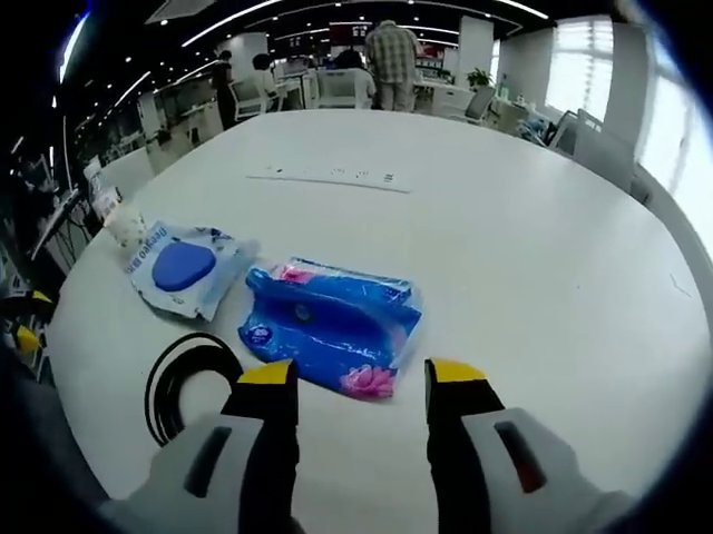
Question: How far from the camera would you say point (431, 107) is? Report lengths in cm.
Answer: 214.3 cm

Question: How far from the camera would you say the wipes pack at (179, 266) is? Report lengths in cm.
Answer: 21.4 cm

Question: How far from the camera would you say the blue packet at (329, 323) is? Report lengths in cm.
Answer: 16.3 cm

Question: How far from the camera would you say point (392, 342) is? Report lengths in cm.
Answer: 15.2 cm

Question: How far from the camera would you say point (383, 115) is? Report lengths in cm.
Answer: 68.1 cm

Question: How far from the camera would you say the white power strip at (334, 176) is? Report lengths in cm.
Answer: 35.9 cm

